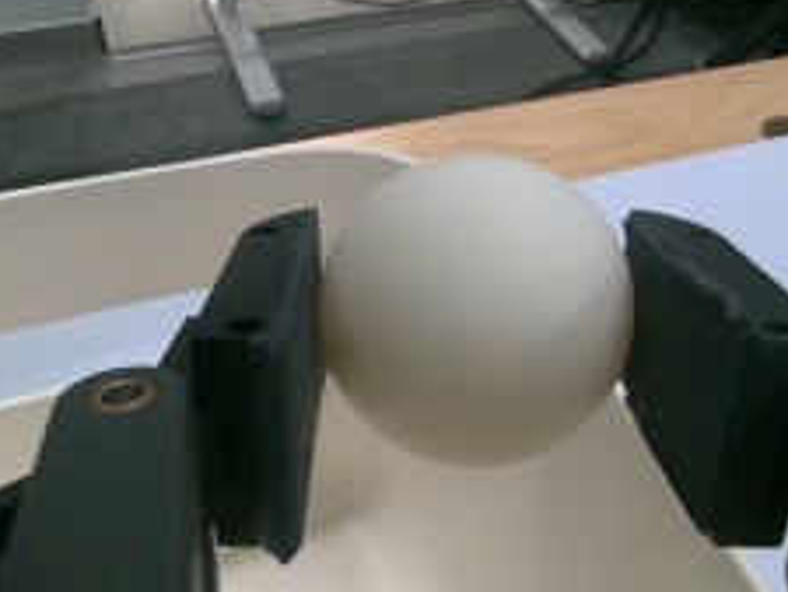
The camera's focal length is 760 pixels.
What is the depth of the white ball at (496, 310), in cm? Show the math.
Real span ~ 4.3 cm
Edges: (323, 310), (632, 310)
Apparent span = 632 - 323 = 309 px
Depth = focal length * real span / apparent span = 760 * 4.3 / 309 = 10.6 cm
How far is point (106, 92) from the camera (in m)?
1.59
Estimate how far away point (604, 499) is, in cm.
15.6
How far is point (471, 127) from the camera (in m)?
0.47
